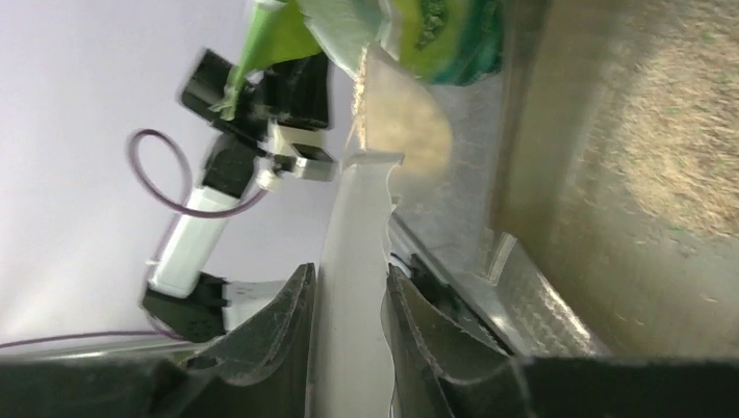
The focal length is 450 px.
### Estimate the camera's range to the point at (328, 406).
4.2 inches.

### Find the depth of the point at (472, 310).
24.9 inches.

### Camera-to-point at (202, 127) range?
35.3 inches.

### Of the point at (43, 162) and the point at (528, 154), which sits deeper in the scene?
The point at (43, 162).

